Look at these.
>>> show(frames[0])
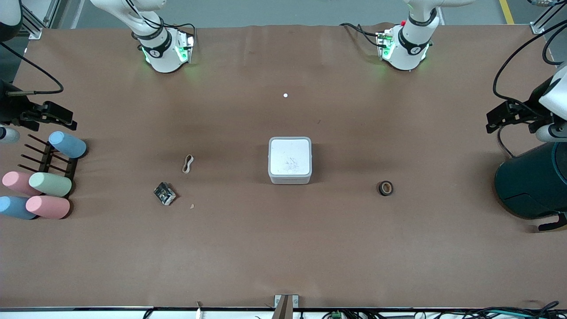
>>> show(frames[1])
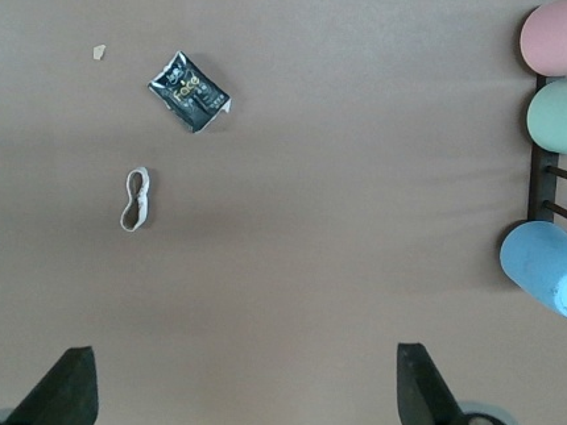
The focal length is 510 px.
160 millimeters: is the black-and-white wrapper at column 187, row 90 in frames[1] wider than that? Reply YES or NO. NO
